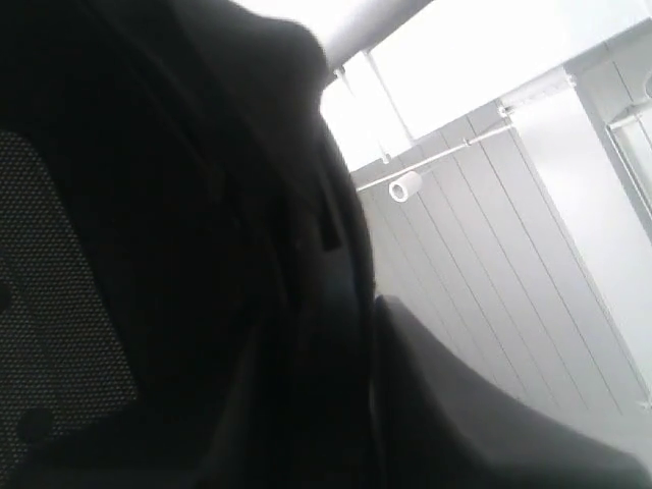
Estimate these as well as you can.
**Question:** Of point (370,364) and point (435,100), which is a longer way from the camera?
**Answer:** point (435,100)

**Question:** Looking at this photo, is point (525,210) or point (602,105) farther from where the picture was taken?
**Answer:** point (525,210)

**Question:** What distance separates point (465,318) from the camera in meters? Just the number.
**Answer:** 4.10

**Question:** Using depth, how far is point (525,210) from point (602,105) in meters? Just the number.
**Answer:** 1.09

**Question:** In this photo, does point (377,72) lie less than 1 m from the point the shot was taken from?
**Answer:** No.

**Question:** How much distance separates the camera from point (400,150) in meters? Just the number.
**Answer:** 2.70

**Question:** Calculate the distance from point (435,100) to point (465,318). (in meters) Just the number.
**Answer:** 2.16

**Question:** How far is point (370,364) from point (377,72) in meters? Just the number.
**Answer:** 2.63

